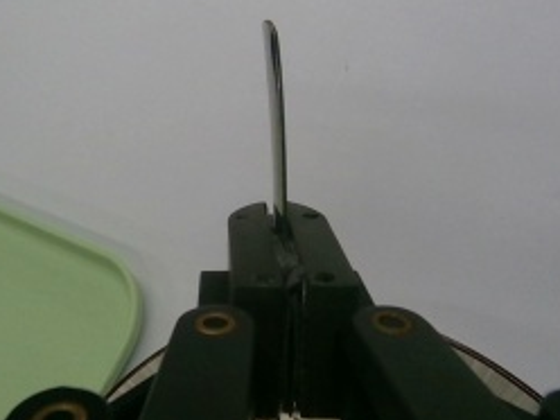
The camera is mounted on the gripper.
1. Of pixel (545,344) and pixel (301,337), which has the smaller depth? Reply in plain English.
Pixel (301,337).
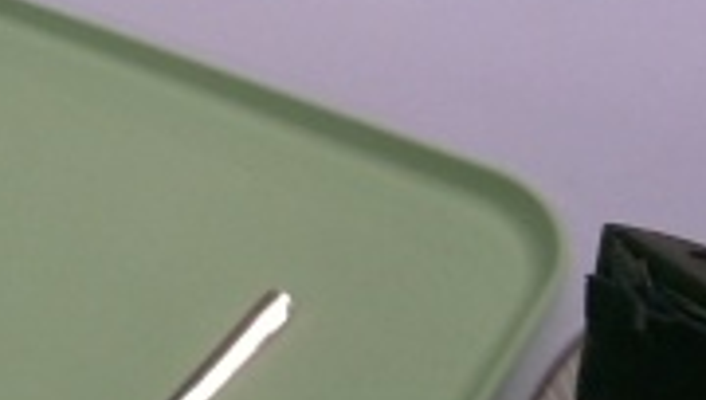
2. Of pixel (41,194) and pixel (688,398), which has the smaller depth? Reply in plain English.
Pixel (688,398).
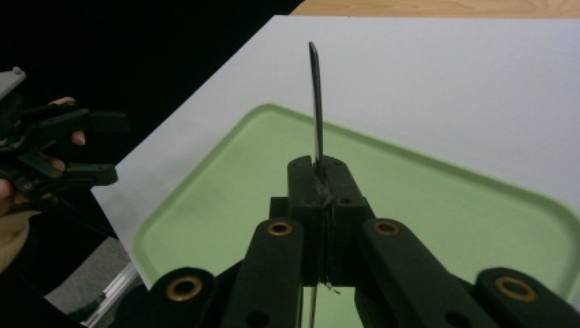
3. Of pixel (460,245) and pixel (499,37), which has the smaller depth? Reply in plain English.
Pixel (460,245).
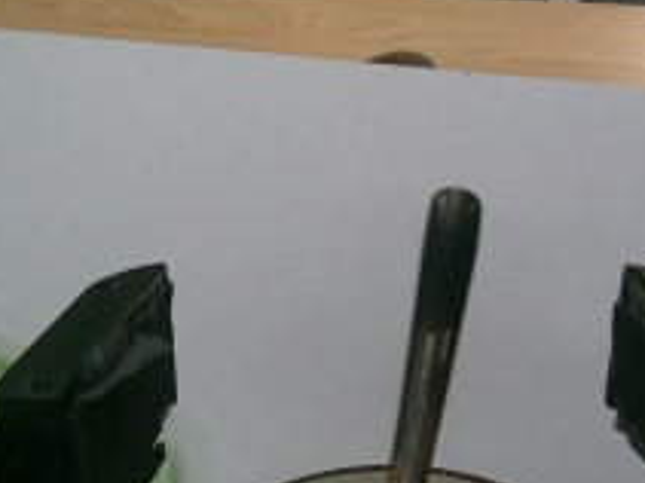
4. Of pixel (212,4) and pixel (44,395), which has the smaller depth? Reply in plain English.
Pixel (44,395).
